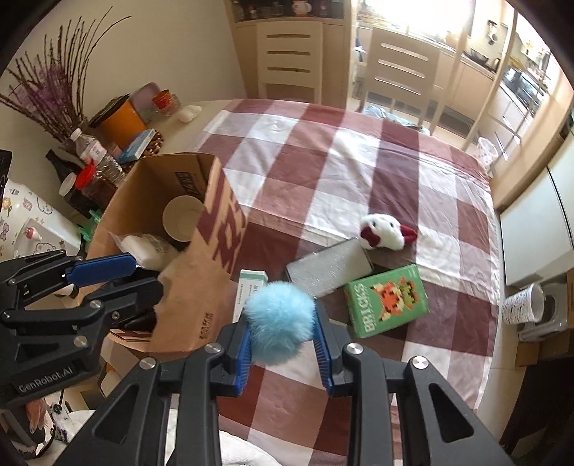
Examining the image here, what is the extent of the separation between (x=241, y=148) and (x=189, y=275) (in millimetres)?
363

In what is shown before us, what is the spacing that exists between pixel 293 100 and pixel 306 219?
1035mm

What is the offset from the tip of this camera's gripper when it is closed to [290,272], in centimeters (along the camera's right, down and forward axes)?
(1.1, 0.1, 21.0)

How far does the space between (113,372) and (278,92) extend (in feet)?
4.706

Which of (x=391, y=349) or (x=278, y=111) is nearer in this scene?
(x=391, y=349)

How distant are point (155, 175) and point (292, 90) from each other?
1.077 m

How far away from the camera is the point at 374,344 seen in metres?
0.287

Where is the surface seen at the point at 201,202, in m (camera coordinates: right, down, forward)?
(-0.125, -0.071, 0.321)

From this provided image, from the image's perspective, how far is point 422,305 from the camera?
0.261 metres

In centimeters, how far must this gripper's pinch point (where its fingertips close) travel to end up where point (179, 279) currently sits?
11.7

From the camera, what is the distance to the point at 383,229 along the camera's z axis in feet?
0.995

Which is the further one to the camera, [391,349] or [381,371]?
[391,349]

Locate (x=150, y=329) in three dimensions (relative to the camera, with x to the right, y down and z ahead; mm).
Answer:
(-176, 110, 243)

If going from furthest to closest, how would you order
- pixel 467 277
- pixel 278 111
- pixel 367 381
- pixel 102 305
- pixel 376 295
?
1. pixel 278 111
2. pixel 467 277
3. pixel 376 295
4. pixel 102 305
5. pixel 367 381

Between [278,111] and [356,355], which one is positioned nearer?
[356,355]

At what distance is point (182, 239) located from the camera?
12.29 inches

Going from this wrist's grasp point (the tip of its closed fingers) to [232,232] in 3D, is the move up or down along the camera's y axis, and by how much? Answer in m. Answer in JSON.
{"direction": "up", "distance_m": 0.059}

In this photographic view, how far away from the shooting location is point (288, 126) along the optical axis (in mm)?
483

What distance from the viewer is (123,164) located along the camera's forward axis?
495 millimetres

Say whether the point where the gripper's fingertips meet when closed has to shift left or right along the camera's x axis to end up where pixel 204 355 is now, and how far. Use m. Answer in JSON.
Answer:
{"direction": "left", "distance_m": 0.031}

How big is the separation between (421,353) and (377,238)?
201 mm

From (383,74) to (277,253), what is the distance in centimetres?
110.8

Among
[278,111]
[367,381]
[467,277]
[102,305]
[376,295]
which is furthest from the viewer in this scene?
[278,111]

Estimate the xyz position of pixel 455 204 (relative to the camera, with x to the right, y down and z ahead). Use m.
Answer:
(0.372, -0.093, 0.359)

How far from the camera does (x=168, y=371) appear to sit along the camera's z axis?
66mm

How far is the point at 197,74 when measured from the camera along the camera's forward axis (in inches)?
30.36

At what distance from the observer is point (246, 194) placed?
410mm
